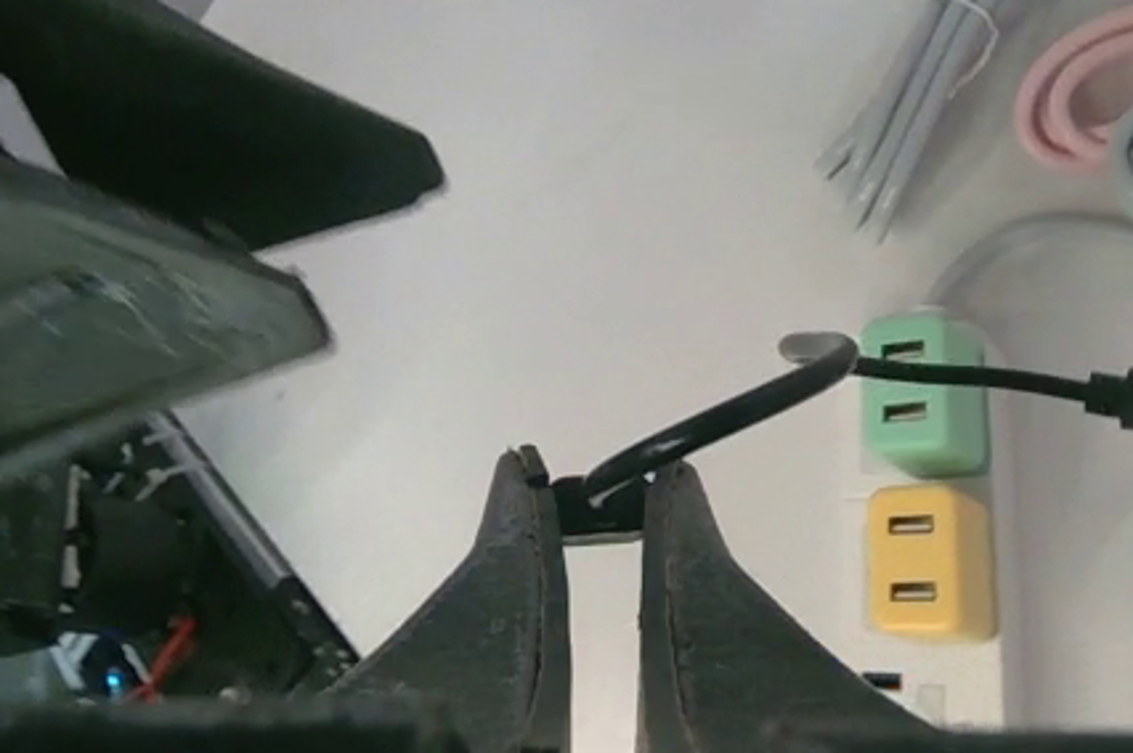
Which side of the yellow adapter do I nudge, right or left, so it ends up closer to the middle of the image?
Right.

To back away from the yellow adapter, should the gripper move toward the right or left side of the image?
Left.

